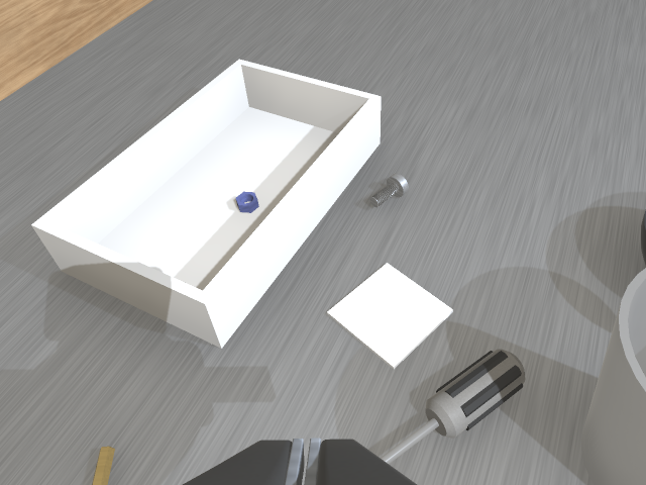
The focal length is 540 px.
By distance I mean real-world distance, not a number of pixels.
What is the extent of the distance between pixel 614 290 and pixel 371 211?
0.151m

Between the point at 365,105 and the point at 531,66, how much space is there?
19.0 cm

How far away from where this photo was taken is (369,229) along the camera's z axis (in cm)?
34.3

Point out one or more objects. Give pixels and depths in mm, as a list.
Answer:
- nut [247,198]: 361 mm
- screwdriver [467,398]: 241 mm
- tray [198,190]: 374 mm
- bolt [392,189]: 353 mm
- tile [390,314]: 296 mm

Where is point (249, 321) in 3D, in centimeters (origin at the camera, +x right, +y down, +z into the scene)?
(-4.0, 4.4, 30.2)

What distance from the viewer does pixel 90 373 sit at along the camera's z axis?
287mm

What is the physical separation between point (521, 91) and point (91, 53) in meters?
0.391

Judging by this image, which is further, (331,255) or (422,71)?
(422,71)

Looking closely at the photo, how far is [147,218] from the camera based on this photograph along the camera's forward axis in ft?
1.175

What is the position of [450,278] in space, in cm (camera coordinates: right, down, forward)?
(7.5, 2.1, 31.3)

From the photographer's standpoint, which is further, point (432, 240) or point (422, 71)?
point (422, 71)

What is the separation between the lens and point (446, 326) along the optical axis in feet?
0.955

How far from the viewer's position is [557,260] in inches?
12.48

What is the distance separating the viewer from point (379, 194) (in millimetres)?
349

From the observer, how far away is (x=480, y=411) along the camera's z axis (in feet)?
0.796

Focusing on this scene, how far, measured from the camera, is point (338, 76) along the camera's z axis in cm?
46.9

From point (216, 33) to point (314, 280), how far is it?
32.5 centimetres
